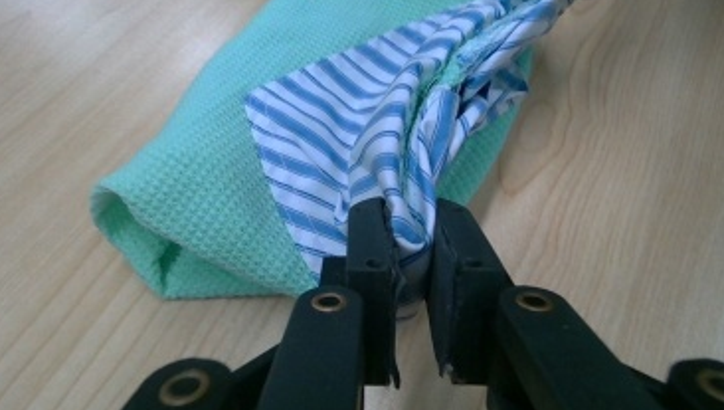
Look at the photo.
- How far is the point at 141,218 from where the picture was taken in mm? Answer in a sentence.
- I'd say 108 millimetres.
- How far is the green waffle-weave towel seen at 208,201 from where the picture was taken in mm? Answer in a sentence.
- I'd say 114 millimetres.
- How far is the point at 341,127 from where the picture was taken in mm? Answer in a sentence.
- I'd say 145 millimetres.
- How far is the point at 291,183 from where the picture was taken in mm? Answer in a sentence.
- I'd say 125 millimetres.
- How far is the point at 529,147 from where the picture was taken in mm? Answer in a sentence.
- I'd say 156 millimetres.
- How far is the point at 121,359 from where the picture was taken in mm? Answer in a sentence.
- I'd say 137 millimetres.
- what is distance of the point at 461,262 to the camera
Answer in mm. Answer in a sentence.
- That's 75 millimetres.
